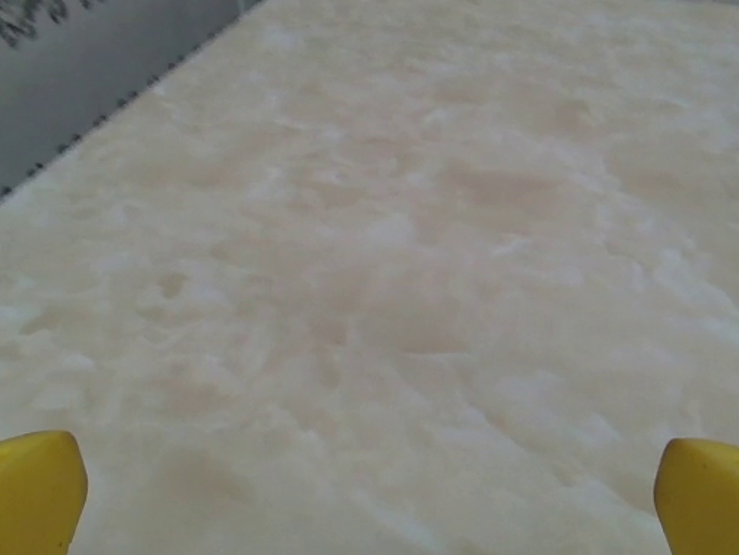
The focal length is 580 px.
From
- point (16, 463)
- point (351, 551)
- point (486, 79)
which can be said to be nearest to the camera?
point (16, 463)

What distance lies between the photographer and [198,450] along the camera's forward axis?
0.176m

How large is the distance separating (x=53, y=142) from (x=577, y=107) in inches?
12.16

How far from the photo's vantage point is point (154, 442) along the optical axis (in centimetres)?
17.8

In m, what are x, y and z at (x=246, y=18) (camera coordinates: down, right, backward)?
(-0.189, -0.090, -0.410)

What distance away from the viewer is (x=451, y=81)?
0.336 m

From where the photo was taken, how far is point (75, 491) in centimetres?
9.4

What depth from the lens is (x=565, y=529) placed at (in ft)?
0.517

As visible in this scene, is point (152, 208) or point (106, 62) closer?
point (152, 208)

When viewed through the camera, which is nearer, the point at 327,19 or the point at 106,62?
the point at 106,62

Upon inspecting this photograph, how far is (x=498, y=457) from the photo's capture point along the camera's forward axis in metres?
0.173

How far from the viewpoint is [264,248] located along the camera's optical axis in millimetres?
239

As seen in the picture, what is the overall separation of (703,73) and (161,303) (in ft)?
1.076

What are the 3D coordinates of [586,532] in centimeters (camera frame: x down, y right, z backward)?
(6.9, 5.8, -15.7)

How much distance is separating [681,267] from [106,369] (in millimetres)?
218

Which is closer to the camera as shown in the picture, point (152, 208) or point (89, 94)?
point (152, 208)

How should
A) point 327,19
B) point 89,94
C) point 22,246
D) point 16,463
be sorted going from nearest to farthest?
point 16,463 → point 22,246 → point 89,94 → point 327,19

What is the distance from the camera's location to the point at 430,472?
17.0 cm

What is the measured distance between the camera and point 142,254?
0.781 feet

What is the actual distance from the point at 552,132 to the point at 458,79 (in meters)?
0.072

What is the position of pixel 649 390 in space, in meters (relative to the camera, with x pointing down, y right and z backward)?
(0.036, 0.090, -0.187)

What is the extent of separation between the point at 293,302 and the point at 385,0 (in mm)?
308

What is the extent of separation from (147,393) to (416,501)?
9.4 centimetres
